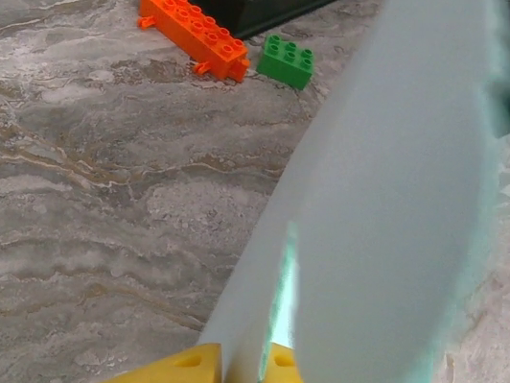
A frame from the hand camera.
> Listing the green brick at x=286, y=61 and the orange brick at x=193, y=32 by position from left to right, someone accidentally reversed the order. Which ended up last, the green brick at x=286, y=61 or the orange brick at x=193, y=32?
A) the orange brick
B) the green brick
A)
> If a gripper meant to grasp the rightmost of the green brick at x=286, y=61 or the orange brick at x=193, y=32 in the image slipped onto the other one, which did it end up grasping?
A) the green brick
B) the orange brick
B)
